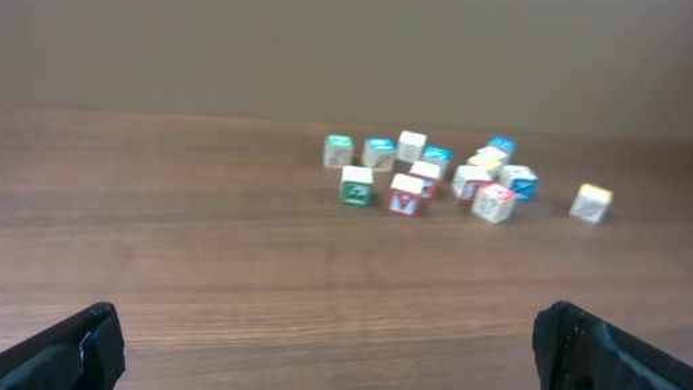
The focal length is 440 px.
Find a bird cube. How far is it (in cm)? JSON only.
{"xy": [493, 201], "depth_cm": 45.5}
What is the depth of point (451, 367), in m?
0.299
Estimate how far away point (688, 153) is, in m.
0.742
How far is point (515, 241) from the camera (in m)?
0.443
